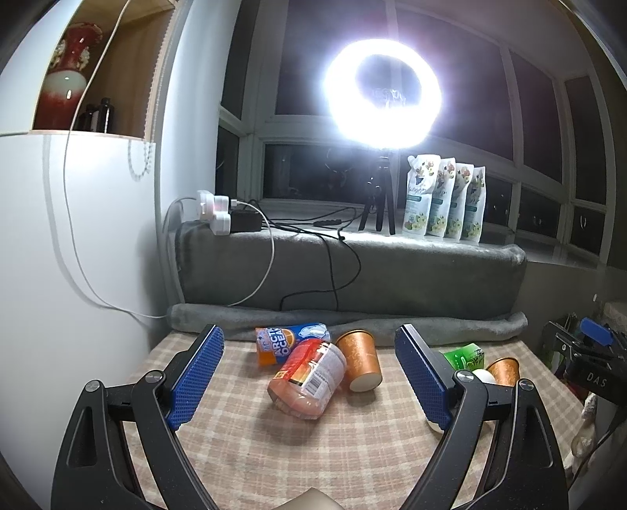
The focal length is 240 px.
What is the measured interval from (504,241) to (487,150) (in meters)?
0.57

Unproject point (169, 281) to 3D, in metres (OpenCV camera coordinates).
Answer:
(-0.312, 0.044, 0.472)

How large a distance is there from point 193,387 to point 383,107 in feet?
1.92

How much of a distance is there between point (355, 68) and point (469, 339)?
638 mm

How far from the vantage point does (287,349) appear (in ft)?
1.17

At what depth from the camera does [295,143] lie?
1.07 m

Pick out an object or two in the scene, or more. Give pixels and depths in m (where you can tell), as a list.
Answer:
- Arctic Ocean can (290,343)
- pink-orange jar (308,385): 0.257 m
- orange paper cup (359,361): 0.327 m

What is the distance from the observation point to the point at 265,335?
0.36 metres

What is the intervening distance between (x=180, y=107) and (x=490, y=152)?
59.57 inches

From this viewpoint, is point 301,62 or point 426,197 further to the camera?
point 301,62

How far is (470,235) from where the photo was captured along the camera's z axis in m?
0.59

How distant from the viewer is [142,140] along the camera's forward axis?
1.120ft

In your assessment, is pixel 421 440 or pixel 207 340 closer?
pixel 207 340

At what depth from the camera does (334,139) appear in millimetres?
1044

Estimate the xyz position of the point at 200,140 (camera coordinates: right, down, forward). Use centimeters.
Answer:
(-30.2, -33.3, 55.9)

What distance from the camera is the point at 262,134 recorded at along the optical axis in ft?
3.40

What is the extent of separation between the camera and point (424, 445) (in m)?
0.22

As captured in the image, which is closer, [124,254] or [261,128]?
[124,254]
